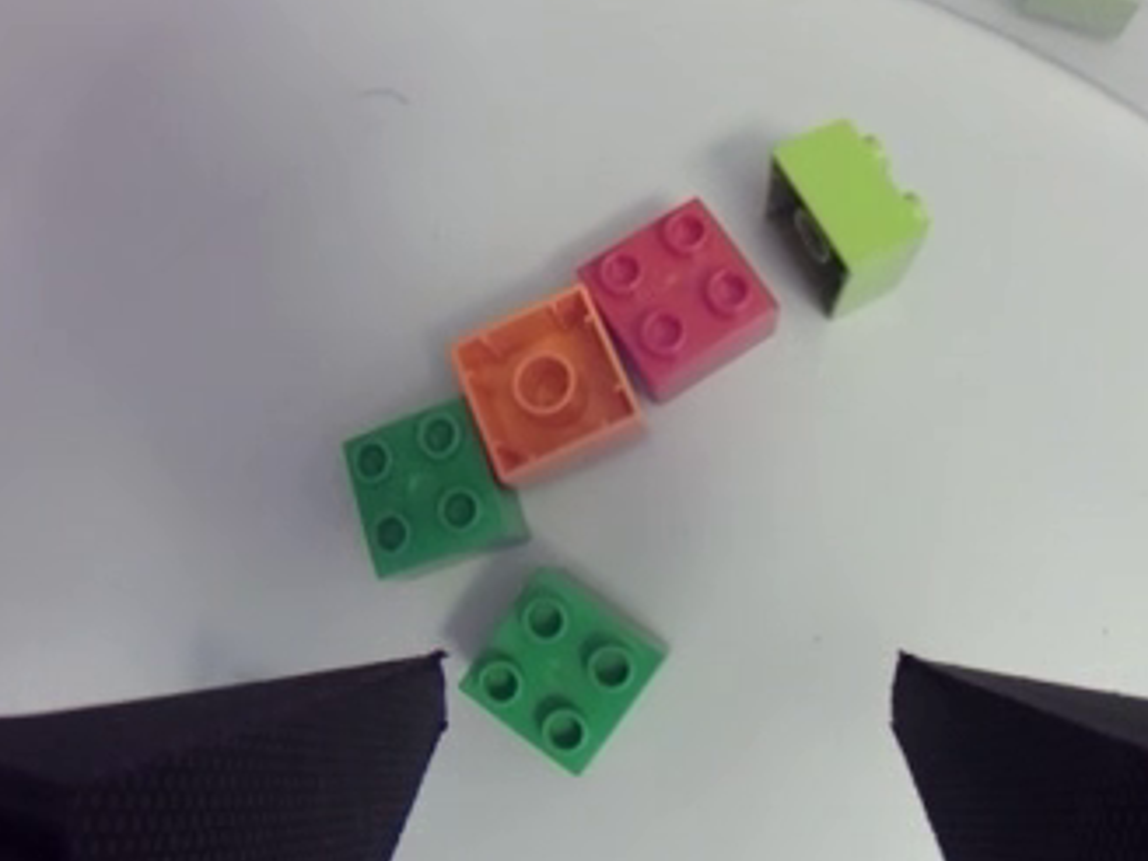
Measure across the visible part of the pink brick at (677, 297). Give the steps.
True size ≈ 3.3 cm
Opposite edges: (615, 338), (744, 255)
Apparent size = √((744 - 615)² + (338 - 255)²) = 153 px
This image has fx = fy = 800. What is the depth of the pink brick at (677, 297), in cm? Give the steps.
Depth = focal length · true size / apparent size = 800 · 3.3 / 153 = 17.3 cm
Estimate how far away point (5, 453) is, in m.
0.190
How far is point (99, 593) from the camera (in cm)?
18.2
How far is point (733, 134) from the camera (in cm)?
18.7
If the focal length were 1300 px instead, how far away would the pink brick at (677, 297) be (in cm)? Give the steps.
Depth = focal length · true size / apparent size = 1300 · 3.3 / 153 = 28.0 cm
